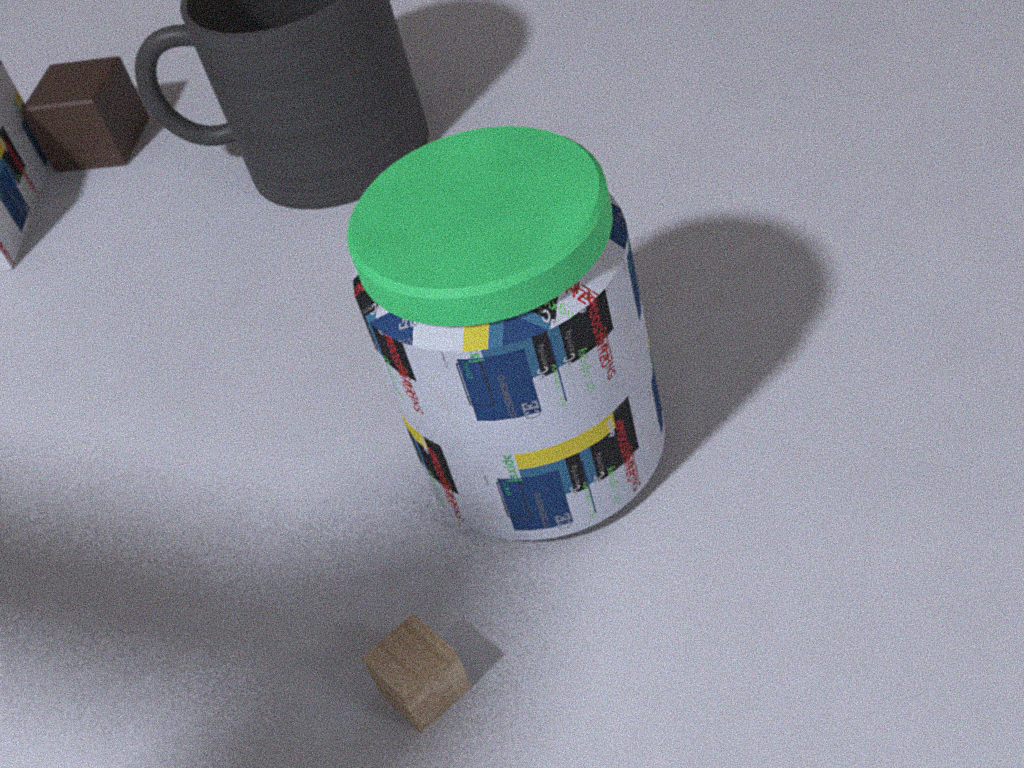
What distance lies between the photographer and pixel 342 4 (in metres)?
0.566

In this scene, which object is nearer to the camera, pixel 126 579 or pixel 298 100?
pixel 126 579

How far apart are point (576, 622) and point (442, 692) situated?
50 mm

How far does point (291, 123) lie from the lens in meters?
0.592

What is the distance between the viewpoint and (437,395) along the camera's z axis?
1.350ft

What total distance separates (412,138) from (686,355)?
0.644 ft

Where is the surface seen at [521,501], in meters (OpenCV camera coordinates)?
(0.003, 0.039, 0.441)

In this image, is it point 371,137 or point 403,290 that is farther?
point 371,137

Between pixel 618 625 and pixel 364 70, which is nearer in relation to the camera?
pixel 618 625

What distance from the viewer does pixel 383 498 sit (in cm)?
49.1

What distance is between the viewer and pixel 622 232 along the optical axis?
1.353 feet

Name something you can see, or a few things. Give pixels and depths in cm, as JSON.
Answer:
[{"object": "mug", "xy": [297, 92], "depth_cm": 58.1}]

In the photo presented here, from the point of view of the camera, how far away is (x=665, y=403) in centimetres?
49.5

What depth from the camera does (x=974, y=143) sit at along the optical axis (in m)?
0.561

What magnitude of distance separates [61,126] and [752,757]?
477 millimetres

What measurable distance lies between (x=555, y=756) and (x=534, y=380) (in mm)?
114

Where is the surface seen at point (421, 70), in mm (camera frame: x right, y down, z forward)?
(-47, -163, 693)

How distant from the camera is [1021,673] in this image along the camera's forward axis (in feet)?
1.282
